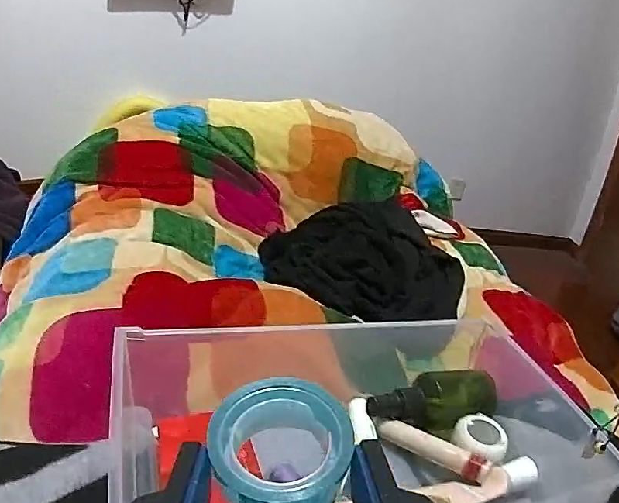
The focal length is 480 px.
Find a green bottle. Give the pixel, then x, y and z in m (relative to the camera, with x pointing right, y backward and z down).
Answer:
(447,395), at (0.094, -0.301, 0.094)

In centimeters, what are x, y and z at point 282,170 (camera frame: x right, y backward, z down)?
(-4.8, -87.0, -15.1)

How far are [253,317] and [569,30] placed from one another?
209.8 cm

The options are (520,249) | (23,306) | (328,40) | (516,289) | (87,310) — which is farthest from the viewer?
(520,249)

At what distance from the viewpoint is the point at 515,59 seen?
1808 millimetres

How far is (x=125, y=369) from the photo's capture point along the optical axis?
0.742ft

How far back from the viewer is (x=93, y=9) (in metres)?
1.34

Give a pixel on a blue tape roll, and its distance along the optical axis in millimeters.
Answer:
(280,449), 274 millimeters

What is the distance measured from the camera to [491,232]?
2.26 meters

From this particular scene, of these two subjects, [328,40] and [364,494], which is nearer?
[364,494]

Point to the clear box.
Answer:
[128,408]

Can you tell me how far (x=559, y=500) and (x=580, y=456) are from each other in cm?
7.3

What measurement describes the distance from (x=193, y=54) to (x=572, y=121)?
1.74 m

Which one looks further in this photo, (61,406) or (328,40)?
(328,40)

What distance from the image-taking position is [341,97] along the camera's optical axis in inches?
68.71

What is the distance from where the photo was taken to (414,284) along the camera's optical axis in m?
0.73

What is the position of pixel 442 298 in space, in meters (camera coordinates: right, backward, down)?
(0.201, -0.696, 0.067)

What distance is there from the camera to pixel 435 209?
3.426 feet

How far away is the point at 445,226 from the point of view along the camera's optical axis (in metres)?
0.88

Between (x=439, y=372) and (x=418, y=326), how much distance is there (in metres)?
0.04
